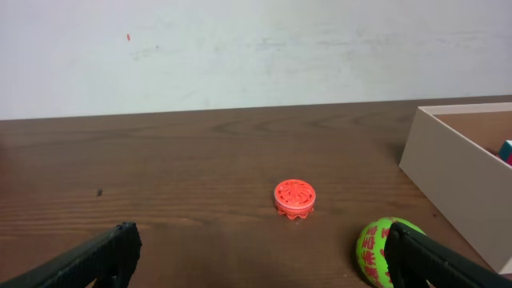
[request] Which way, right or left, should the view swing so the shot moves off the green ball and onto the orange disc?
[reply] left
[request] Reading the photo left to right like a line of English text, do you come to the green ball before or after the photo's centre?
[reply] after
